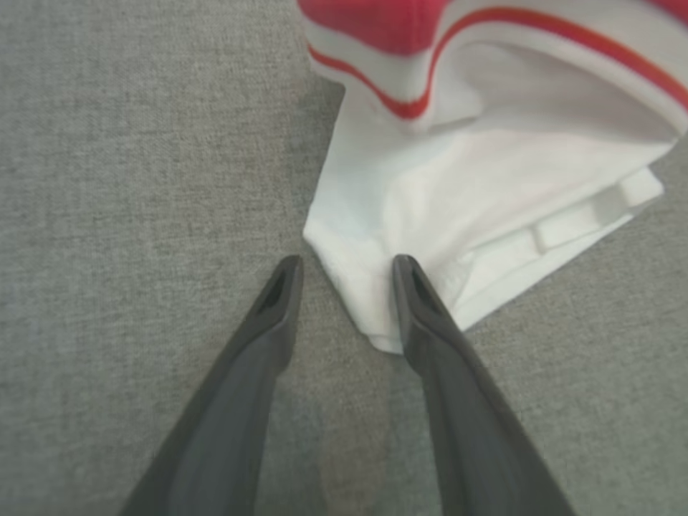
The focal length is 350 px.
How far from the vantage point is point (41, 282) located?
8.2 cm

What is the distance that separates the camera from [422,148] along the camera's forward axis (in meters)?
0.106

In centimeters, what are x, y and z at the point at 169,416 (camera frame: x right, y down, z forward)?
(-4.1, 3.7, 8.1)

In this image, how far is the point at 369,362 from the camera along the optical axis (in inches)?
3.57

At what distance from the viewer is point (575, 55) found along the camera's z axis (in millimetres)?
88

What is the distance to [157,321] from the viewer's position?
0.084 m

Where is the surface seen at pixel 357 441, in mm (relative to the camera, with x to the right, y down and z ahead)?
(3, 45, 87)

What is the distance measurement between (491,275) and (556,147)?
0.150 ft

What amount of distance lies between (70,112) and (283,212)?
0.067 meters

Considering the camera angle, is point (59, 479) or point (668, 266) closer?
point (59, 479)

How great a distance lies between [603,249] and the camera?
109 millimetres

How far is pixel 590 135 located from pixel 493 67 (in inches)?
1.55

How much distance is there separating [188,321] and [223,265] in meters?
0.016

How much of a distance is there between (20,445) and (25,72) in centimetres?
10.2

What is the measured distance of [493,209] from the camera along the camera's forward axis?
0.105m

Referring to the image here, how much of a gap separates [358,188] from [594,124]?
7.5cm

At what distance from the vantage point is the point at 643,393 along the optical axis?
0.336 ft

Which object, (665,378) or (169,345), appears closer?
(169,345)

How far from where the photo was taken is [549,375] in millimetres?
98

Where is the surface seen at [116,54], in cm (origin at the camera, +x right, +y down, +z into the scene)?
(-6.9, -6.2, 10.1)
